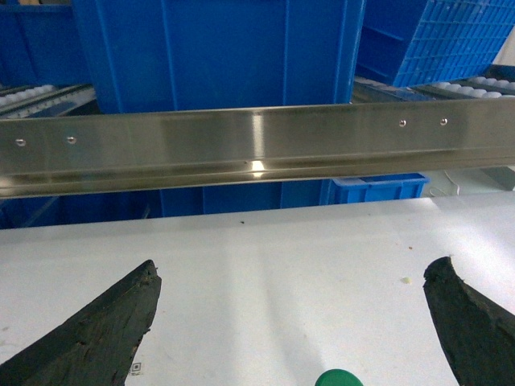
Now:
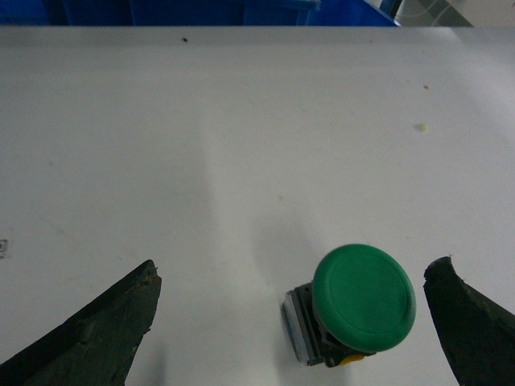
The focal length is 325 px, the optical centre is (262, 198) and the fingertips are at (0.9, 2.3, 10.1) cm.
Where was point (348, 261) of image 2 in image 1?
[332, 379]
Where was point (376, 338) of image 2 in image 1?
out of view
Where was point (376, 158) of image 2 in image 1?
[372, 306]
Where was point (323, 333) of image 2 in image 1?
out of view
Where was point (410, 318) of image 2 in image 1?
out of view
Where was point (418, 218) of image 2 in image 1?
[403, 351]
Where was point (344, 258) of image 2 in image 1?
[330, 377]
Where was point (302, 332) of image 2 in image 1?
out of view
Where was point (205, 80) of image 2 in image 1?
[255, 252]
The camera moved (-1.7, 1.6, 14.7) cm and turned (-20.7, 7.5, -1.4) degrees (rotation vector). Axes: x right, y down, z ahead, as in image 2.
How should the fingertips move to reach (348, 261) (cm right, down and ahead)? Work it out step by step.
In image 1: (332, 379)
Lens distortion: small
Without the rotation = (332, 379) rotated by (20.7, -7.5, 1.4) degrees = (280, 245)
Shift in x = 280 - 348 = -68 px
Pixels from centre = 280 - 262 = 18 px
Depth = (focal length * move right - pixels from centre * move ahead) / shift = (325 * (-1.7) - 18 * 14.7) / (-68) = (-552.5 - 264.6) / (-68) = -817.1 / (-68) = 12.0 cm
Right of the camera = (x - centre x) * depth / focal length = (348 - 262) * 12.0 / 325 = 3.2 cm
Down from the camera = (y - centre y) * depth / focal length = (261 - 198) * 12.0 / 325 = 2.3 cm
Offset = (right, down, depth) - fingertips = (3.2, 2.3, 12.0) - (0.9, 2.3, 10.1) = (2.3, 0.0, 1.9) cm
If I closed now, would that point be between the fingertips? no
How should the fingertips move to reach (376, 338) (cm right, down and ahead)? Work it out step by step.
In image 1: out of view, so can't triangulate
Depth by eye ≈ 10.8 cm
Right of the camera = (x - centre x) * depth / focal length = (376 - 262) * 10.8 / 325 = 3.8 cm
Down from the camera = (y - centre y) * depth / focal length = (338 - 198) * 10.8 / 325 = 4.7 cm
Offset = (right, down, depth) - fingertips = (3.8, 4.7, 10.8) - (0.9, 2.3, 10.1) = (2.9, 2.4, 0.7) cm
If I closed now, would that point be between the fingertips? no
